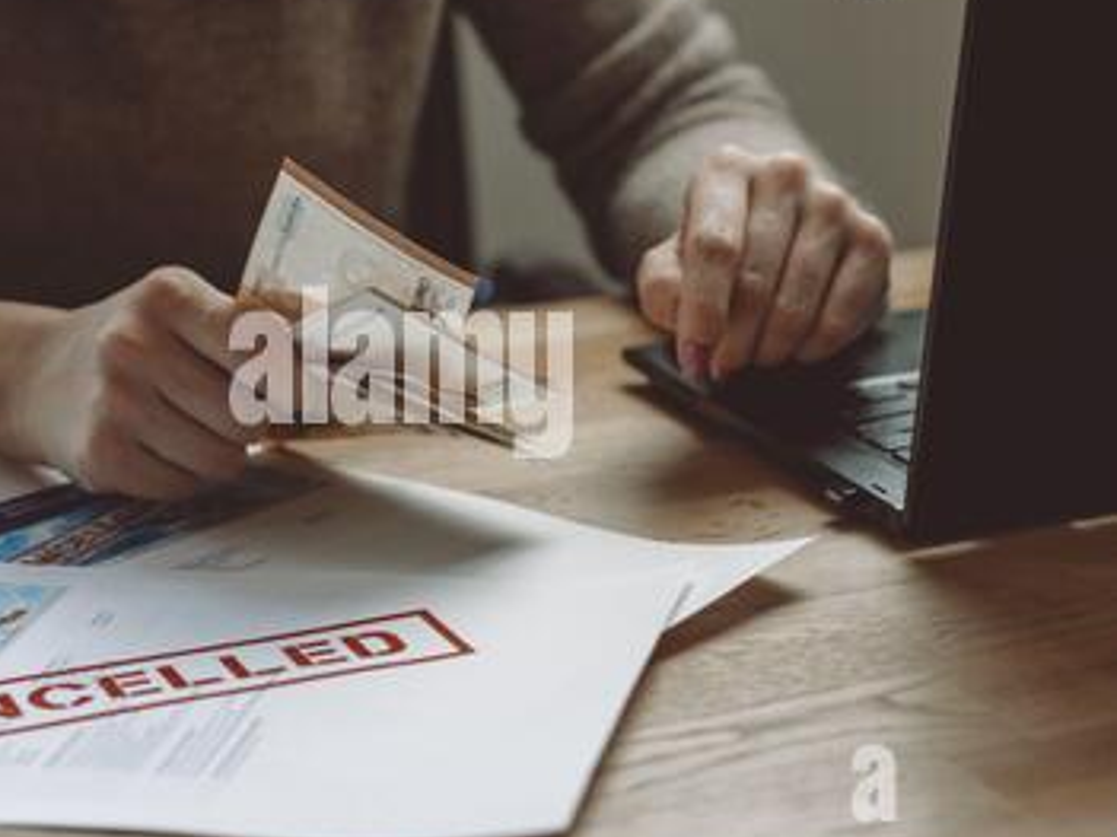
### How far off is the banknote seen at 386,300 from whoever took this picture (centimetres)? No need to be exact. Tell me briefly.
The range from the camera to the banknote seen at 386,300 is 70 cm.

